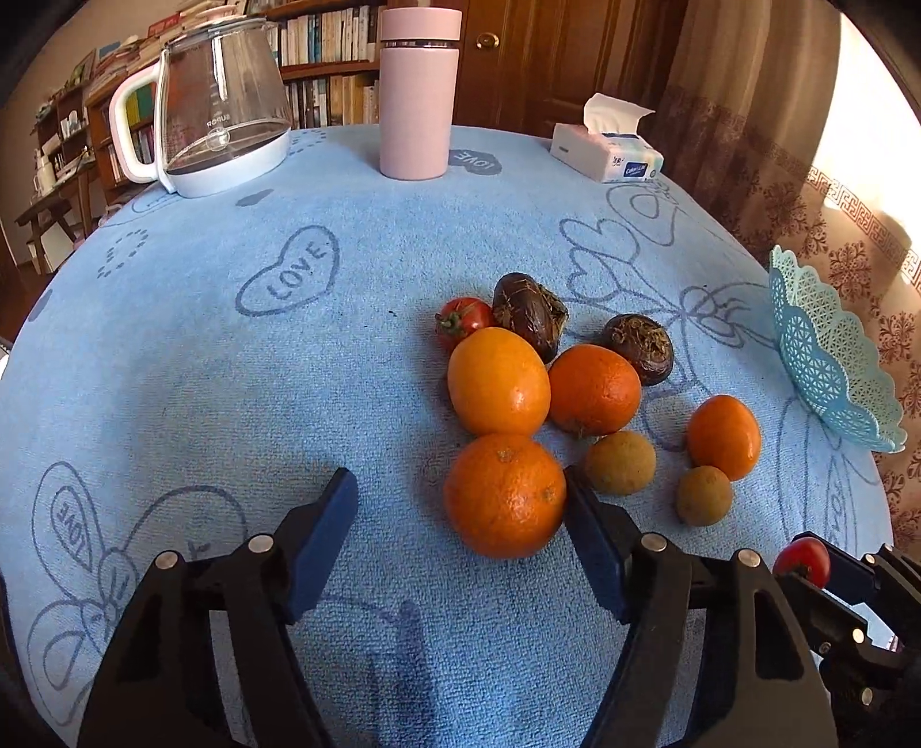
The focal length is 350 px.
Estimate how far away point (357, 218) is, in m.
0.219
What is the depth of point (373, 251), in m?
0.198
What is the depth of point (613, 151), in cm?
29.6
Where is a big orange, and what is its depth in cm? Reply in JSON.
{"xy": [503, 487], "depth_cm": 9.1}
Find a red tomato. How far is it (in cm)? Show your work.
Pixel: (465, 315)
Endpoints: (437, 334), (487, 303)
Apparent span = sqrt((487 - 437)^2 + (334 - 303)^2) = 59 px
Real span: about 2.4 cm
Depth = focal length * real span / apparent span = 350 * 2.4 / 59 = 14.2 cm
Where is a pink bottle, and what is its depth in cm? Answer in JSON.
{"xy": [410, 118], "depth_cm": 22.5}
